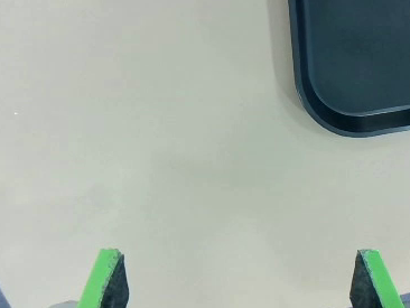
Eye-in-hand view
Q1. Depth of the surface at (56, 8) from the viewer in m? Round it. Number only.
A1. 0.27

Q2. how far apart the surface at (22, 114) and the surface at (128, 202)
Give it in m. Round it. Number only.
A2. 0.12

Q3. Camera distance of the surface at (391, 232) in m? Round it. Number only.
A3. 0.37

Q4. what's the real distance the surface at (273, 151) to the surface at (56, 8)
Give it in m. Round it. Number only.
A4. 0.20

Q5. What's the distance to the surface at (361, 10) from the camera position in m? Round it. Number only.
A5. 0.27

